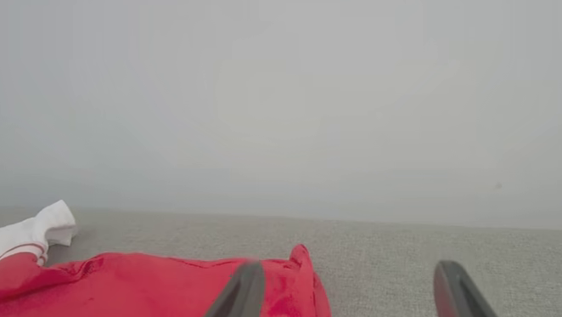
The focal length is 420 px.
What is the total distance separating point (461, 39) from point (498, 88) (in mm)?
72

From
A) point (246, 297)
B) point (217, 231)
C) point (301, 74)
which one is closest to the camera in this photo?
point (246, 297)

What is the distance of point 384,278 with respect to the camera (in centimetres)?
31.1

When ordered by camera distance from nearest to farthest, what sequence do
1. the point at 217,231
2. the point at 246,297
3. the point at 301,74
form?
1. the point at 246,297
2. the point at 217,231
3. the point at 301,74

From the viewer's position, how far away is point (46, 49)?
552mm

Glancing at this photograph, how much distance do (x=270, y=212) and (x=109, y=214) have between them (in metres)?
0.22

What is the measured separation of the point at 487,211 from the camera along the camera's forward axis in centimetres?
53.0

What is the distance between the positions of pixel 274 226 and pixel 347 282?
0.10 metres

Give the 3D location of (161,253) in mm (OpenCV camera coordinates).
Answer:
(-100, 82, 368)

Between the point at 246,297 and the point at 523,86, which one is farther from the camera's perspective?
the point at 523,86

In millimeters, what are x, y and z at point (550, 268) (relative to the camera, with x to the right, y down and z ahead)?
(218, 89, 306)

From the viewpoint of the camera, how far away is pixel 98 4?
507 mm

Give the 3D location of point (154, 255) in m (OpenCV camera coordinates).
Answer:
(-0.103, 0.080, 0.354)

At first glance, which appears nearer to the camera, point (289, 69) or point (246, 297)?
point (246, 297)

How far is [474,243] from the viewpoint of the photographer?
34.4 cm

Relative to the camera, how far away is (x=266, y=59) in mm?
498

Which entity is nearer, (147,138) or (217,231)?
(217,231)

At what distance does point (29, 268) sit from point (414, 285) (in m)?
0.29

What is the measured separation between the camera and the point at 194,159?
0.59 m

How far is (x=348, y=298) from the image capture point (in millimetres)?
296

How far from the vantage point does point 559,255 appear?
320 millimetres

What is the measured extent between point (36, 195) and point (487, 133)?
0.65 m

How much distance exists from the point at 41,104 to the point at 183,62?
214 millimetres
